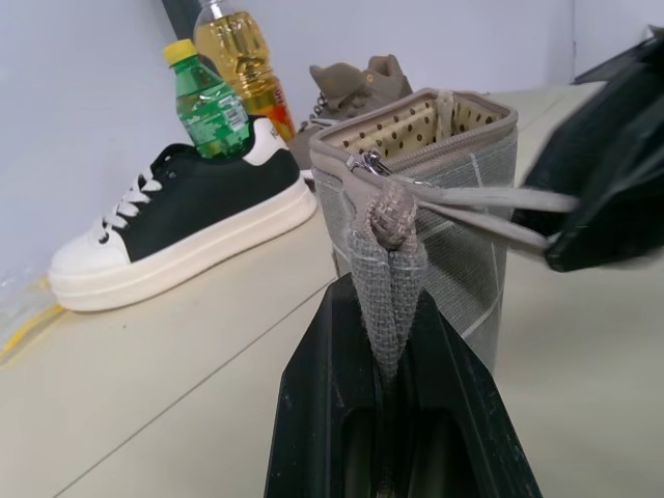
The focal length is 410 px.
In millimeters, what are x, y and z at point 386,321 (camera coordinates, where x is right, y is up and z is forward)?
(9, -11, 63)

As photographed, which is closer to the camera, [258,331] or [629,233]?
[629,233]

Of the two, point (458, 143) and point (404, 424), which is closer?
point (404, 424)

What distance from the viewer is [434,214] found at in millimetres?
103

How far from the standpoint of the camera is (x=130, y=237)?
366 mm

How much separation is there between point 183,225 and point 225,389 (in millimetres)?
185

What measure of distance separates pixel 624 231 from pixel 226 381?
22.3 cm

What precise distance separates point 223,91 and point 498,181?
12.92 inches

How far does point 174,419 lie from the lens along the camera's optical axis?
9.17 inches

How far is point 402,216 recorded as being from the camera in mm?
67

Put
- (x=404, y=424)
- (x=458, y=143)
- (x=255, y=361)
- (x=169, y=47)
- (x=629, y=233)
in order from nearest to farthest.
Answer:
(x=404, y=424)
(x=629, y=233)
(x=458, y=143)
(x=255, y=361)
(x=169, y=47)

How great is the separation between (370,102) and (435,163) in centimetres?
45.0

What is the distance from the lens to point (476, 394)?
0.191 ft

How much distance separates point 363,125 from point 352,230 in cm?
8.7

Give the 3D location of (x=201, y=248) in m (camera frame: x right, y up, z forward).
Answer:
(-0.121, 0.002, 0.383)

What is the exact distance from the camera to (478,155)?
117mm

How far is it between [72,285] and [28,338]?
6.7 cm

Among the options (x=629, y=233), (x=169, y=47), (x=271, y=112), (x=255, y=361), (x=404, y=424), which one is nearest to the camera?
(x=404, y=424)

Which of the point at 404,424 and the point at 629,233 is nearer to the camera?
the point at 404,424

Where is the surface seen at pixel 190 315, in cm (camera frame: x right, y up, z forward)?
(-11.3, -5.3, 32.9)

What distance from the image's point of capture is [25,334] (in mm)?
371

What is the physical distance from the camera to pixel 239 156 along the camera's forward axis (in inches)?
15.12

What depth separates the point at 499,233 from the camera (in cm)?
8.6
